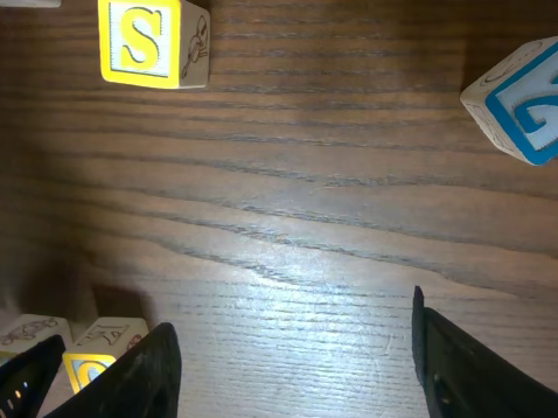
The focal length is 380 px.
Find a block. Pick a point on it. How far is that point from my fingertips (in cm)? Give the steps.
Where the fingertips would meet: at (285, 347), depth ≈ 9.5 cm
Block: at (153, 29), depth ≈ 12.7 cm
Forward = object depth − fingertip depth = 12.7 − 9.5 = 3.2 cm
Right of the fingertips ≈ -4.4 cm
Down from the fingertips ≈ -9.5 cm
Total distance = √(forward² + right² + down²) = √(3.2² + (-4.4)² + (-9.5)²) = 10.9 cm
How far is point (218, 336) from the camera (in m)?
0.203
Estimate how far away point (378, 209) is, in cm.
16.6
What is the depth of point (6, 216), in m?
0.200
